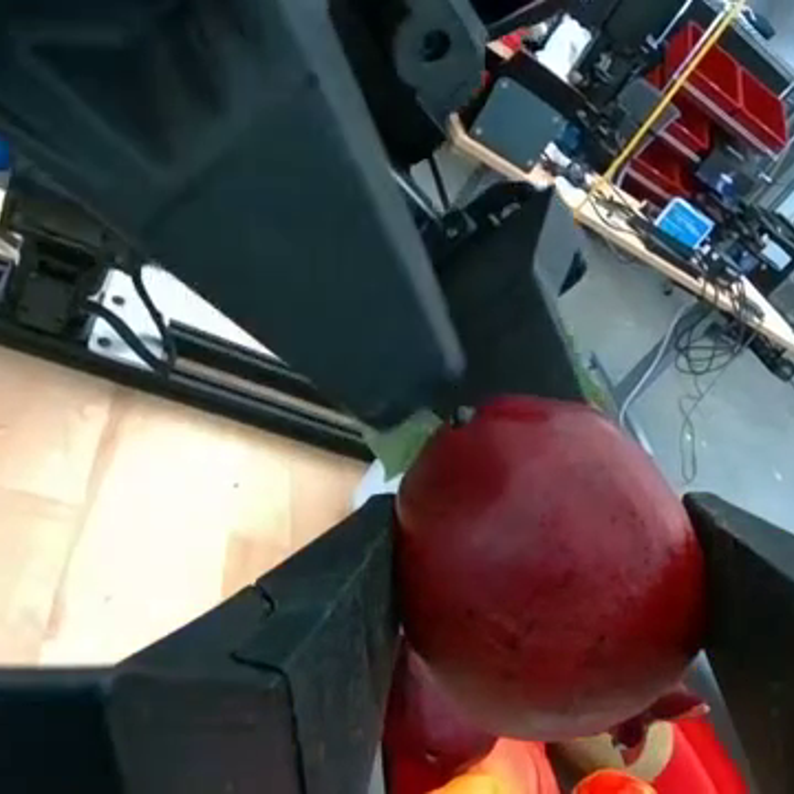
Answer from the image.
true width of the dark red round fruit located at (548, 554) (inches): 1.5
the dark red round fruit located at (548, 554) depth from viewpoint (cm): 8.5
